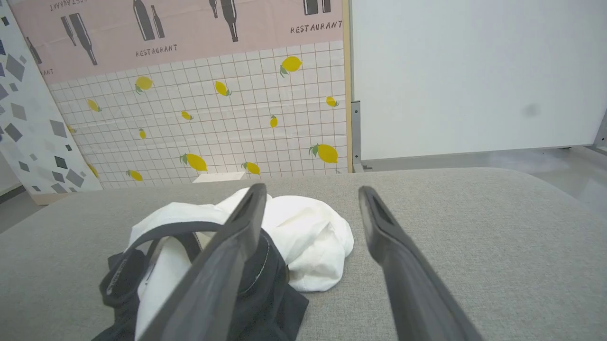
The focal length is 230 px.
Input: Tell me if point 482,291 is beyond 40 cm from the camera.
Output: No
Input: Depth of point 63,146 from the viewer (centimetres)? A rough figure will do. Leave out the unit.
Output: 105
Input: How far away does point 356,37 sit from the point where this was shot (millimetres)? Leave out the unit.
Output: 904
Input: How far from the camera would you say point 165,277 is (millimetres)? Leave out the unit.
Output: 185
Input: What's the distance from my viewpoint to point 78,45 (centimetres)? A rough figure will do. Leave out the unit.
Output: 84
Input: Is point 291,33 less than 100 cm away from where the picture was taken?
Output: Yes
